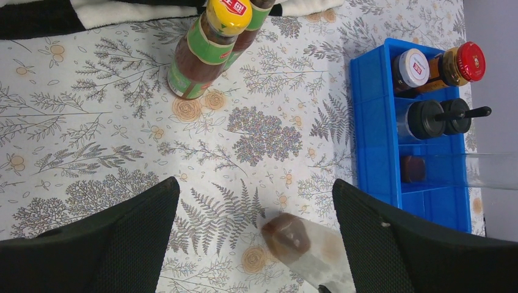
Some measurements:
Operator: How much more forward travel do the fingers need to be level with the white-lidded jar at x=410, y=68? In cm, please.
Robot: 28.0
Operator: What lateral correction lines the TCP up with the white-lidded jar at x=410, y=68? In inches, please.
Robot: right: 9.4
